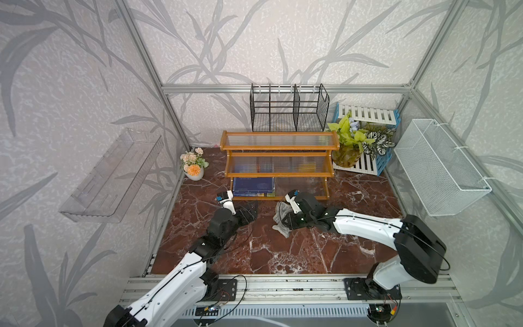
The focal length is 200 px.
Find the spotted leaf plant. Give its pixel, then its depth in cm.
(383, 142), 90.0 cm
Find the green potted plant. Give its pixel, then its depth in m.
(351, 141), 0.925 m
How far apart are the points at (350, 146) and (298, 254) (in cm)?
57.4
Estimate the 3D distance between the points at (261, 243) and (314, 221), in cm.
32.5
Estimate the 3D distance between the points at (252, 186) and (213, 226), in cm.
42.4
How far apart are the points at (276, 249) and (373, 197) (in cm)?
55.4
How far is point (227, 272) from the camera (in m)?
0.80
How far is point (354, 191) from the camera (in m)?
1.04
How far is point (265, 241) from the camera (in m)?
0.87
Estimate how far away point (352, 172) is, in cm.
111.1
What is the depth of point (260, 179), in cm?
102.2
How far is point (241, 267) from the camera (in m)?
0.81
